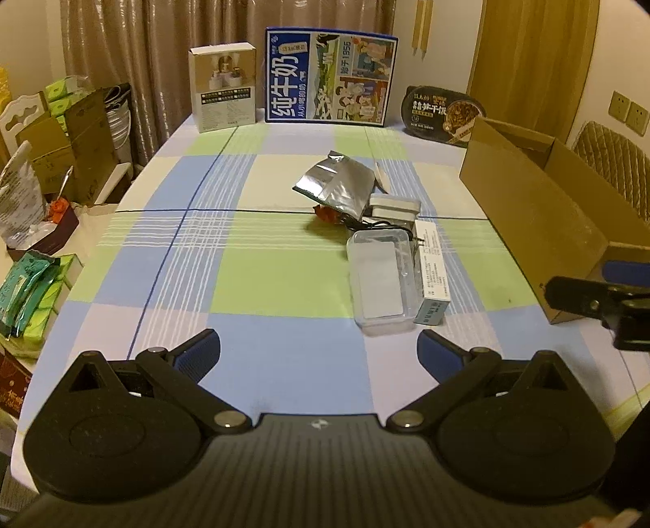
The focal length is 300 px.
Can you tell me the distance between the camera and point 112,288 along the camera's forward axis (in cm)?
28.6

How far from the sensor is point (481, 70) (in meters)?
0.64

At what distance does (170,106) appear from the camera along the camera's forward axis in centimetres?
133.3

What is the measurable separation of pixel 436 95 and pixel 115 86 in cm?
140.2

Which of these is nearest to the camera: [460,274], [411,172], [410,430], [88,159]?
[410,430]

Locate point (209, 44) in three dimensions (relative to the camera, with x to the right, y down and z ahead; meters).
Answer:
(-0.536, -1.037, 1.130)

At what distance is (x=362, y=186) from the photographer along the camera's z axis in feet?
1.24

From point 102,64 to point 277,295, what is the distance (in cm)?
178.9

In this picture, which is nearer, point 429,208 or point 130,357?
point 130,357

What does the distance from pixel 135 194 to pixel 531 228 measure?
1.910ft

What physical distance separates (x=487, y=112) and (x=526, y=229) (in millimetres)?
607

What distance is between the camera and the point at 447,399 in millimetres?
66

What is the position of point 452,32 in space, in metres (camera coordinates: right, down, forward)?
(0.416, -0.709, 0.688)

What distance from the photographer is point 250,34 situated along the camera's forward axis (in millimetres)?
1137

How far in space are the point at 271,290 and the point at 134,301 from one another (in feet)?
0.49

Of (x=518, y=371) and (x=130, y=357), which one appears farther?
(x=130, y=357)

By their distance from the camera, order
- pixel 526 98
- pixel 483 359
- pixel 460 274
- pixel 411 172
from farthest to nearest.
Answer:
pixel 526 98 → pixel 411 172 → pixel 460 274 → pixel 483 359

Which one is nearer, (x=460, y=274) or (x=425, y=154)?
(x=460, y=274)

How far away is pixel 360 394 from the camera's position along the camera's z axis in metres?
0.23

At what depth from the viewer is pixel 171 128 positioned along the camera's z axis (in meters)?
1.41

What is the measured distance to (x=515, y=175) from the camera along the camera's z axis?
347 mm

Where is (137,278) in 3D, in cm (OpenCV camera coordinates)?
(-20.7, 2.2, 30.1)

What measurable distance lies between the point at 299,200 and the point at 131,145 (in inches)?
57.32
